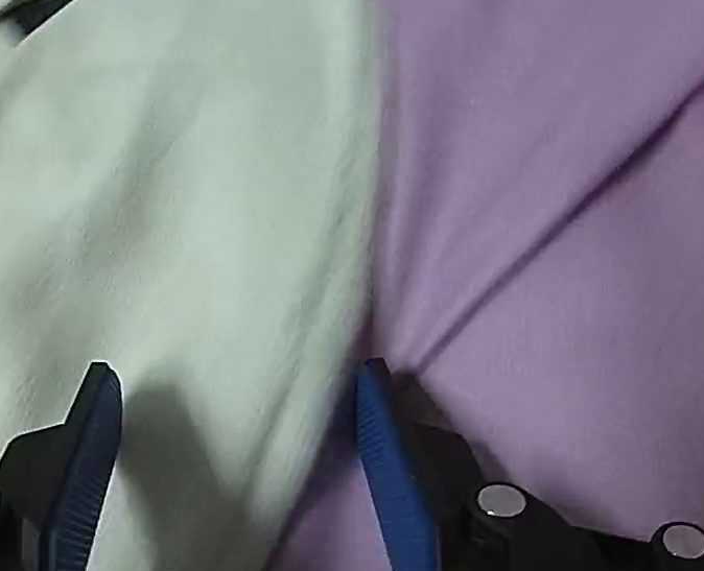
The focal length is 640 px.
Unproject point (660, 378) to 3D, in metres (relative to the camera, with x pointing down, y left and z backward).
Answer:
(0.016, -0.052, -0.099)

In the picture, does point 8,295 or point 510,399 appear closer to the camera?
point 510,399

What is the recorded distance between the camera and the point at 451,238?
4.90 inches

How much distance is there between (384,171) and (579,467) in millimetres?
74

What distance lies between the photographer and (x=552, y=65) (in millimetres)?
137

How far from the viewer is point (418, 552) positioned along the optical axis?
0.077 m

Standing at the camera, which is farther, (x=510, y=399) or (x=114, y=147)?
(x=114, y=147)

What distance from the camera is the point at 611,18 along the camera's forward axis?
13.6cm

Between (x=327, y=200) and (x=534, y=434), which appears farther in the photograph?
(x=327, y=200)

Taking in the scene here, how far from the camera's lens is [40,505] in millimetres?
73

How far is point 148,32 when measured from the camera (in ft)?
0.632

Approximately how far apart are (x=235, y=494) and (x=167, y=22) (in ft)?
0.507

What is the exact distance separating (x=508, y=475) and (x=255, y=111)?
4.11 inches

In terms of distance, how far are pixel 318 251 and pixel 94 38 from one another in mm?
144

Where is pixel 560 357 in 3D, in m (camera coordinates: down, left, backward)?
(0.013, -0.037, -0.108)

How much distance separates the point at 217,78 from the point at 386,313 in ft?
0.286

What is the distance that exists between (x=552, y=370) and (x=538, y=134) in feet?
0.164

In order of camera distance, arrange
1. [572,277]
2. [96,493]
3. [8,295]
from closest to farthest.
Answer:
[96,493] → [572,277] → [8,295]

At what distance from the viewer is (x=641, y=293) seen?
10.7cm

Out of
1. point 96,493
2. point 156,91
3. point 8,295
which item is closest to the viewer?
point 96,493

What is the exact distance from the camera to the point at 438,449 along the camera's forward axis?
0.092m

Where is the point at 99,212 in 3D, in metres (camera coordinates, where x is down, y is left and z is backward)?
(-0.017, 0.061, -0.148)

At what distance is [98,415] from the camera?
0.321 ft
